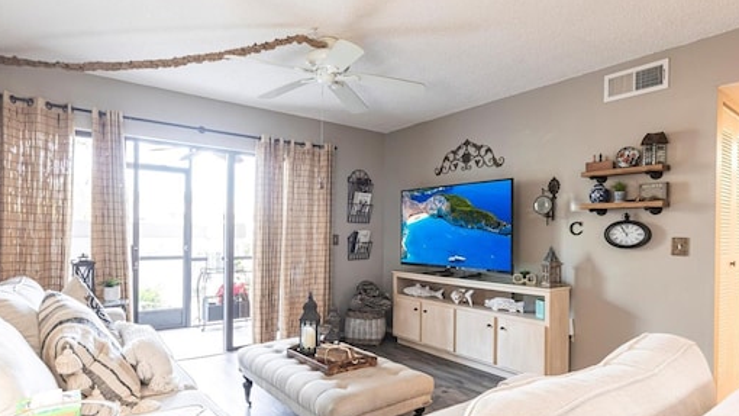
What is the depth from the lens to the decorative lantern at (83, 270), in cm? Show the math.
Edge pixels: (86, 254), (87, 287)
True size across the line of sight ≈ 26.7 cm
Apparent size = √((87 - 86)² + (287 - 254)²) = 33 px
Focal length ≈ 410 px
Depth = focal length × true size / apparent size = 410 × 26.7 / 33 = 331.7 cm
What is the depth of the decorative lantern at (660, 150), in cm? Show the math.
Edge pixels: (662, 131), (660, 164)
True size across the line of sight ≈ 23.4 cm
Apparent size = √((662 - 660)² + (164 - 131)²) = 33 px
Depth = focal length × true size / apparent size = 410 × 23.4 / 33 = 290.7 cm
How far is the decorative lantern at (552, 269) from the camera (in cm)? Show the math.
Edge pixels: (550, 246), (550, 287)
True size across the line of sight ≈ 34.6 cm
Apparent size = 287 - 246 = 41 px
Depth = focal length × true size / apparent size = 410 × 34.6 / 41 = 346.0 cm
